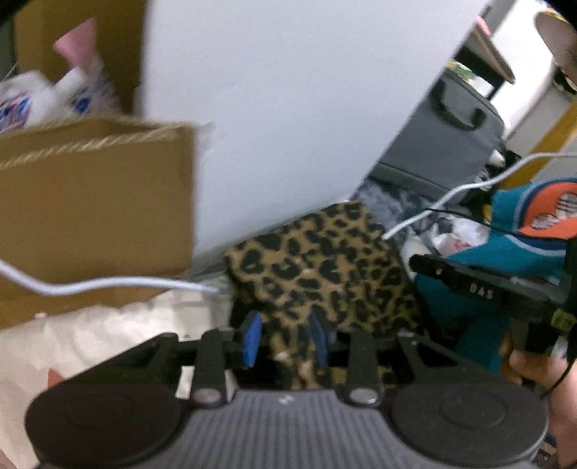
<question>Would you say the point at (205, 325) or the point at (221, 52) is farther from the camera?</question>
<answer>Looks like the point at (205, 325).</answer>
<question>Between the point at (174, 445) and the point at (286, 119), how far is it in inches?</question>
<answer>7.9 in or so.</answer>
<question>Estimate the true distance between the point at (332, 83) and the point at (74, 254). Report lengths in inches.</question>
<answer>I'd say 9.7 in.</answer>
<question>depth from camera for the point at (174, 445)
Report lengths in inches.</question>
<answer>It's 1.6 in away.</answer>
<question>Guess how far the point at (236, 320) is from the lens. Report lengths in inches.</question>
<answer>Roughly 11.0 in from the viewpoint.</answer>
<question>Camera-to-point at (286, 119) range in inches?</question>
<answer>Around 7.2 in.</answer>
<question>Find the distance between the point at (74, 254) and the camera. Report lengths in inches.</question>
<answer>The camera is 6.7 in from the point at (74, 254).</answer>
